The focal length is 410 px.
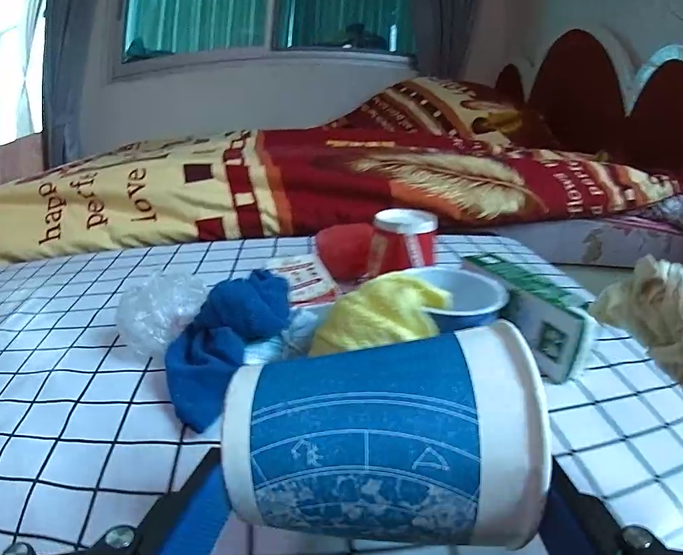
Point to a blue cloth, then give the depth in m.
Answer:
(228, 330), 0.249 m

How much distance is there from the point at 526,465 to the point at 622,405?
218mm

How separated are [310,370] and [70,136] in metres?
2.212

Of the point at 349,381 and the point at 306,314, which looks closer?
the point at 349,381

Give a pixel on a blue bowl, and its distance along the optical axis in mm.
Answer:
[468, 296], 308 mm

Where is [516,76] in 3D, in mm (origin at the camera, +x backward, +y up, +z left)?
(-1683, 1012, -811)

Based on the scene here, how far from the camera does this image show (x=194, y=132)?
1874 millimetres

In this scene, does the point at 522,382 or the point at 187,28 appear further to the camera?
the point at 187,28

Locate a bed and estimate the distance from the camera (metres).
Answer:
[255, 183], 0.598 metres

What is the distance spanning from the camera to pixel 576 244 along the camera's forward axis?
0.714m

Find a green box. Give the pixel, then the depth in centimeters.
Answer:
(542, 310), 26.6 centimeters

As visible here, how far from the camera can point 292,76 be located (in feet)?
6.130

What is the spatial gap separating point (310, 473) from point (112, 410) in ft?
0.687

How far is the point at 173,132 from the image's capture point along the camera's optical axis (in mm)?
1856

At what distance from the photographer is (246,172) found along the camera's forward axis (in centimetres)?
59.7

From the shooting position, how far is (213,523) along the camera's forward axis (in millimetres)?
89

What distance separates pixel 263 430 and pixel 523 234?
695 millimetres

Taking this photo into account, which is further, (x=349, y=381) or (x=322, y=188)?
(x=322, y=188)

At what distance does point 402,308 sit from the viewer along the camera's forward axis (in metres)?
0.227

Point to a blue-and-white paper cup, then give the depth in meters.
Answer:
(382, 443), 0.091 meters

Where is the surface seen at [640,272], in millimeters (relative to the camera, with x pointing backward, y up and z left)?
(-157, 8, -142)

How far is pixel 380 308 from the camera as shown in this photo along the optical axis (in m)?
0.225

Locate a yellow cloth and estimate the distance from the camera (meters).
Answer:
(375,310), 0.225 meters
